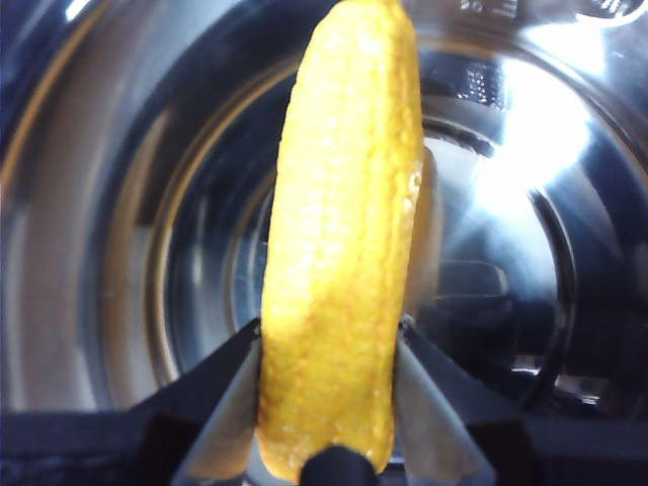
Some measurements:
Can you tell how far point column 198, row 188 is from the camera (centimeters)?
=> 18.1 cm.
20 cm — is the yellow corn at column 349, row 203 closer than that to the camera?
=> Yes.
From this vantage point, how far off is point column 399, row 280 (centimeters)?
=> 11.3 cm.
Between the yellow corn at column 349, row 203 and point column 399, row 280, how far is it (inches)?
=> 0.9 in.
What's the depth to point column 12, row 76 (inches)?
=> 5.1 in.
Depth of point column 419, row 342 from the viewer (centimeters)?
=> 11.5 cm.
